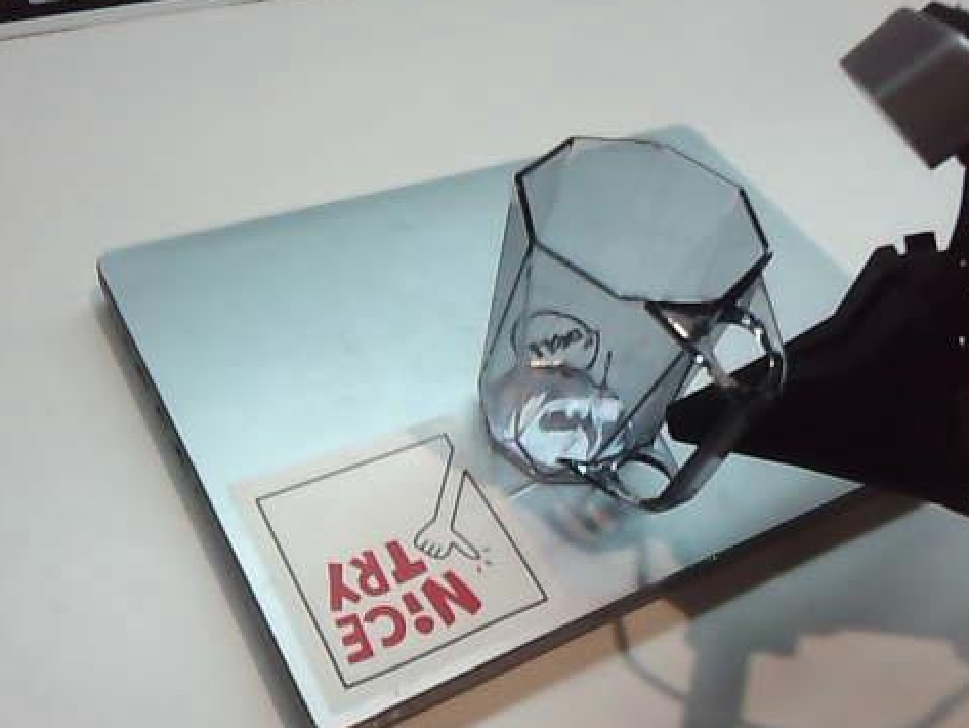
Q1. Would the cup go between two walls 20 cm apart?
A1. yes

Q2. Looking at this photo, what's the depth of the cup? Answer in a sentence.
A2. The camera's distance to the cup comes out to 31.3 cm.

